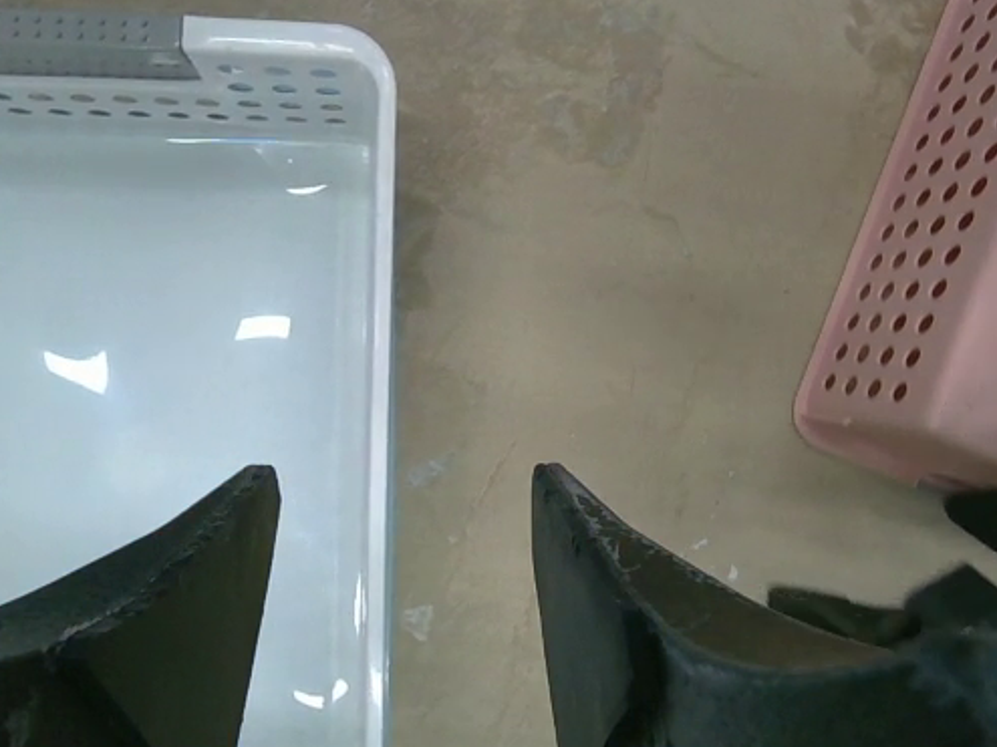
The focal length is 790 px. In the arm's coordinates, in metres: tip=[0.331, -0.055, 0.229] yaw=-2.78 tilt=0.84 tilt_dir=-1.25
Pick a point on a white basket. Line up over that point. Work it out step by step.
White basket: at (89, 296)
Going straight down, the gripper lands at: (401, 407)
Gap right in the image ≈ -0.130 m
Gap up in the image ≈ 0.048 m
Image right, in the arm's axes = (cos(yaw), sin(yaw)) = (cos(-2.78), sin(-2.78)) = (-0.935, -0.354)
Image up, in the arm's axes = (-sin(yaw), cos(yaw)) = (0.354, -0.935)
Move = gap right · image right + gap up · image up = -0.130 · (-0.935, -0.354) + 0.048 · (0.354, -0.935) = (0.139, 0.001) m
Target = tip + move = (0.331, -0.055) + (0.139, 0.001) = (0.470, -0.054) m
Length of the move = √(0.139² + 0.001²) = 0.139 m
Lined up before the move (within 0.02 m)? 0.139 ≥ 0.02, so no
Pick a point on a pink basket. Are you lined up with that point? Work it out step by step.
Pink basket: at (945, 367)
Going straight down, the gripper lands at: (401, 407)
Gap right in the image ≈ 0.201 m
Gap up in the image ≈ 0.019 m
Image right, in the arm's axes = (cos(yaw), sin(yaw)) = (cos(-2.78), sin(-2.78)) = (-0.935, -0.354)
Image up, in the arm's axes = (-sin(yaw), cos(yaw)) = (0.354, -0.935)
Move = gap right · image right + gap up · image up = 0.201 · (-0.935, -0.354) + 0.019 · (0.354, -0.935) = (-0.181, -0.089) m
Target = tip + move = (0.331, -0.055) + (-0.181, -0.089) = (0.150, -0.144) m
Length of the move = √((-0.181)² + (-0.089)²) = 0.202 m
Lined up (within 0.02 m)? 0.202 ≥ 0.02, so no
